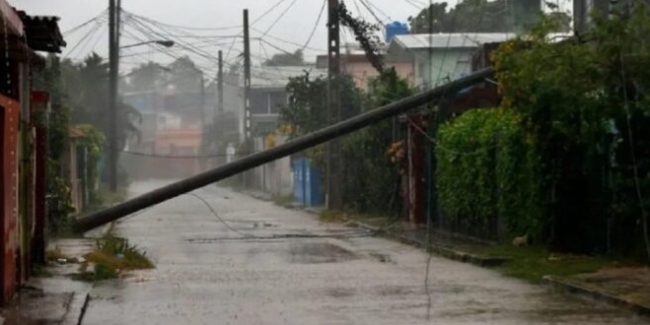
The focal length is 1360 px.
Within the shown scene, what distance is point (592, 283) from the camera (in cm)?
1902

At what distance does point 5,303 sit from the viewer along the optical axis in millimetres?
16863

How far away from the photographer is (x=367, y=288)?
2004 centimetres

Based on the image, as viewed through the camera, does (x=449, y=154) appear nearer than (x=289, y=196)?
Yes

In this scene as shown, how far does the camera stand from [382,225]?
129 ft

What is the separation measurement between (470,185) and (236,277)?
8.91 metres

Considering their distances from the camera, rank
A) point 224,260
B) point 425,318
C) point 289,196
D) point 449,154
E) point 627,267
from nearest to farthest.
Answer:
point 425,318
point 627,267
point 224,260
point 449,154
point 289,196

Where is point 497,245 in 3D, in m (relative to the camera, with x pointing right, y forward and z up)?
(3.53, 27.79, -1.71)

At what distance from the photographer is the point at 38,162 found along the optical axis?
893 inches

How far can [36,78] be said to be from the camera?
37.7 metres

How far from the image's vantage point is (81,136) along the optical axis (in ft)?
153

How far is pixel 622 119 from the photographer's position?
21845 millimetres

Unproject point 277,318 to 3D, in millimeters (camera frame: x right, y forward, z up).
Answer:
(-561, 16111, -1853)

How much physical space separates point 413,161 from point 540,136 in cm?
1396

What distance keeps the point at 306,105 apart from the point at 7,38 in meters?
42.6

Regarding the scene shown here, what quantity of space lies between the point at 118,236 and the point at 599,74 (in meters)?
16.6

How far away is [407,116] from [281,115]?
22745 millimetres

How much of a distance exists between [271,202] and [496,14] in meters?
15.0

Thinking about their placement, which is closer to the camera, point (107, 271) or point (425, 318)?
point (425, 318)

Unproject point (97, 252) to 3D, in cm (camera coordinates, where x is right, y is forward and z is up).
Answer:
(-440, 2626, -174)

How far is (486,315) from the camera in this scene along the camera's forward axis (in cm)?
1603

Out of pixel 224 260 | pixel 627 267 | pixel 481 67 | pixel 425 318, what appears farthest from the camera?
pixel 481 67

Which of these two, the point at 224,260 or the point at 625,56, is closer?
the point at 625,56
